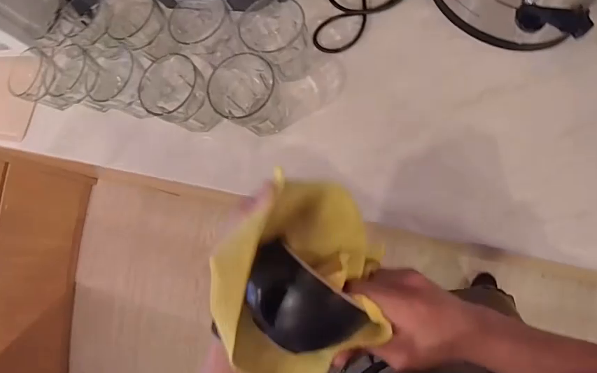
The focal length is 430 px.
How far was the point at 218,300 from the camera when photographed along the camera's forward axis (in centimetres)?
27.4

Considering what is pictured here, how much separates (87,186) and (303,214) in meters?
1.586

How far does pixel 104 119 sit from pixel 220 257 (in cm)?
51.0

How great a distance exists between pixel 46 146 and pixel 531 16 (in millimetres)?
792

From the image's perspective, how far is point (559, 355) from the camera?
11.87 inches

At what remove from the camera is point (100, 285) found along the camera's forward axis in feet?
5.479

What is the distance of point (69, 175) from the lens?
56.80 inches

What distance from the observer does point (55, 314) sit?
144.6 centimetres

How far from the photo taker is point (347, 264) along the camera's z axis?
293 millimetres

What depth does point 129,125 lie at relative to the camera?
656 mm

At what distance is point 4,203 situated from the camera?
1190mm

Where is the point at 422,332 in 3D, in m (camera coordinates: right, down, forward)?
(0.091, 0.108, 0.298)

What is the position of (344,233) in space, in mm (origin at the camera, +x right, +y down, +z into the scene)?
(33, 34, 305)

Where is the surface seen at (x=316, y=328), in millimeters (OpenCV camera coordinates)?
(11, 103, 302)

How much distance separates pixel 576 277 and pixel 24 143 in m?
1.634

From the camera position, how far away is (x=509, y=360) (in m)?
0.303
